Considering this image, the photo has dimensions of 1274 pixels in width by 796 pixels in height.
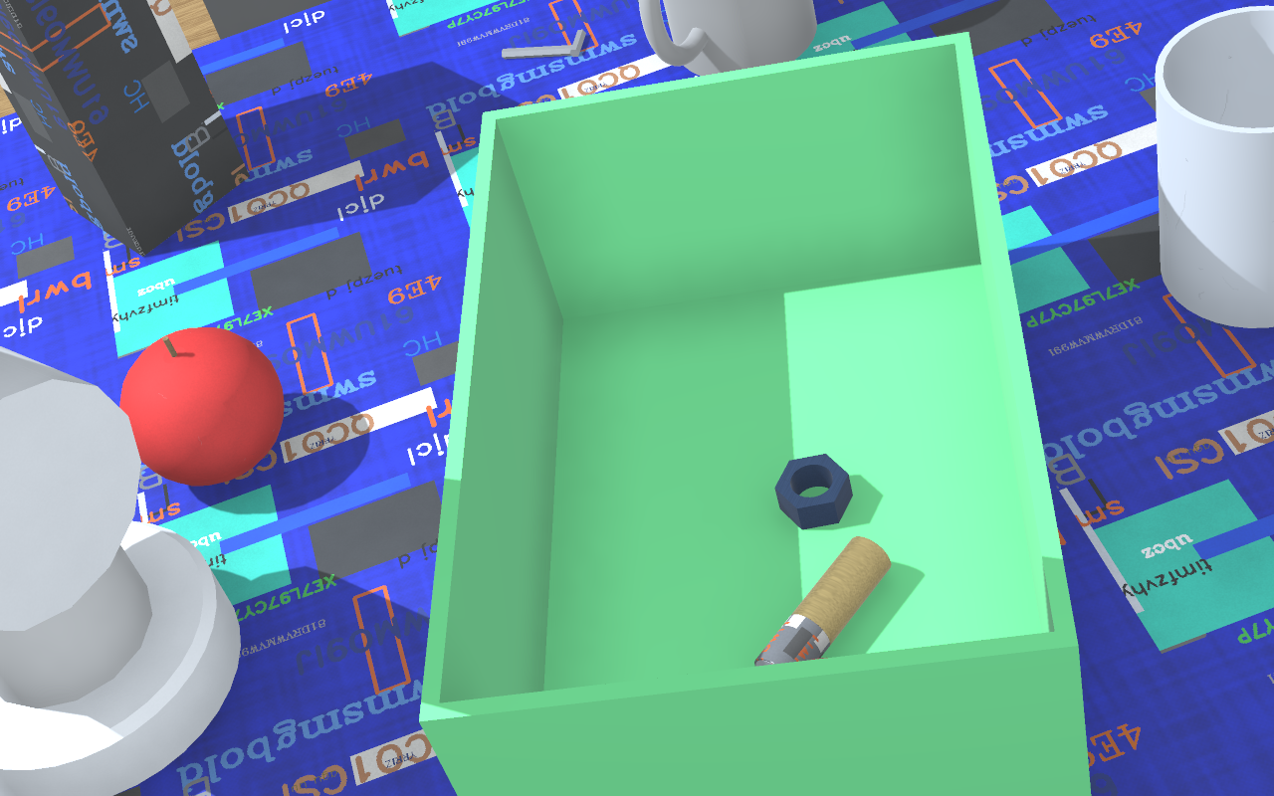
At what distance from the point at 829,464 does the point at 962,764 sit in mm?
184

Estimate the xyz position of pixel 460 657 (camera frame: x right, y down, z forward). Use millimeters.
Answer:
(-57, 84, 632)

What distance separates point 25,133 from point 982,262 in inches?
22.13

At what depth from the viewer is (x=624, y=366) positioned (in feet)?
2.798

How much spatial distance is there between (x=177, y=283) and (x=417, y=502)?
0.217 m

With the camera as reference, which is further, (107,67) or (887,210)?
(107,67)

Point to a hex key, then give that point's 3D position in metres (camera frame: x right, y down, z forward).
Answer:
(547, 50), at (-0.047, -0.183, 1.025)

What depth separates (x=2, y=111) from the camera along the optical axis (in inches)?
107.17

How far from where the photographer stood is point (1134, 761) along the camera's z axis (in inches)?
26.45

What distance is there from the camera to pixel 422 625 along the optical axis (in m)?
0.781

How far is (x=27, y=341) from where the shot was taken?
0.958 m

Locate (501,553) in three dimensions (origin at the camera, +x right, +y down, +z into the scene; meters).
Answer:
(-0.049, 0.057, 0.706)

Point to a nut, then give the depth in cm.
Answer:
[809,478], 77.9 cm

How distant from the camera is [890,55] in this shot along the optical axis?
0.774 metres

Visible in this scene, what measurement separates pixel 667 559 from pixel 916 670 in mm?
211

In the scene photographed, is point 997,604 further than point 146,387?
No

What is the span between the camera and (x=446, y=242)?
942mm

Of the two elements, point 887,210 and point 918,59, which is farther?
point 887,210

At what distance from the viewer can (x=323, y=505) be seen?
0.838 meters
